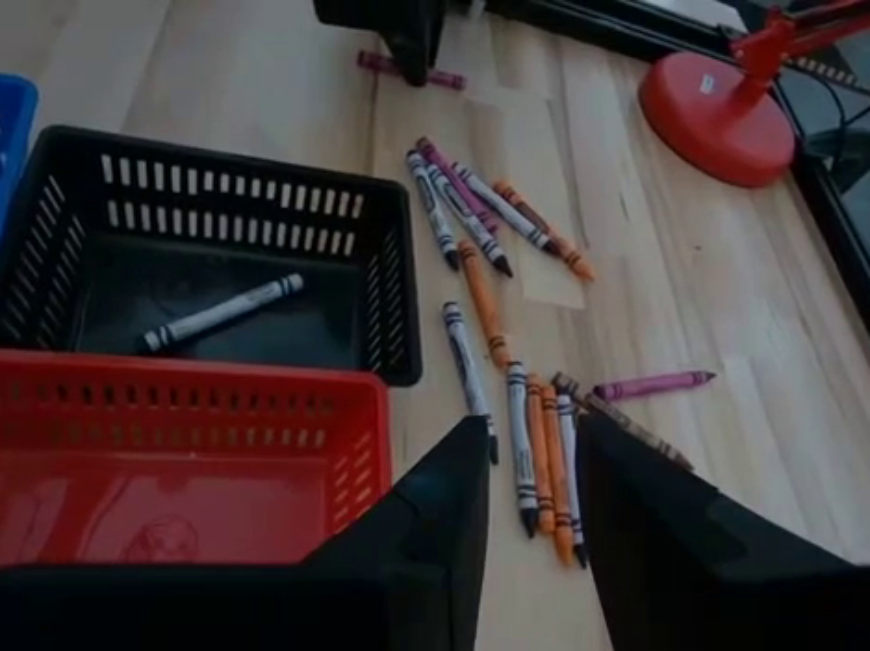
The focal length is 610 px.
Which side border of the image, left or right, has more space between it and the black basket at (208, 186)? right
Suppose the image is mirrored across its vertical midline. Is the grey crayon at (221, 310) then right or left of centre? right
